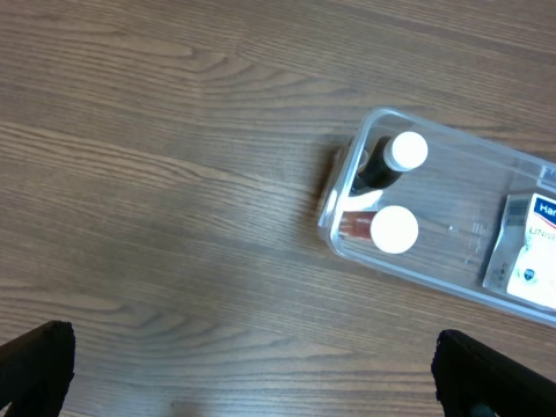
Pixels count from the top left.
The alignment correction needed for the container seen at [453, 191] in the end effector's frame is 22.5 centimetres right and 9.5 centimetres down.
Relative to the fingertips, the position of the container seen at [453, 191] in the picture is higher.
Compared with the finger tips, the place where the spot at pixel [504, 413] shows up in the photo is lower.
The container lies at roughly 42.0 centimetres from the camera.
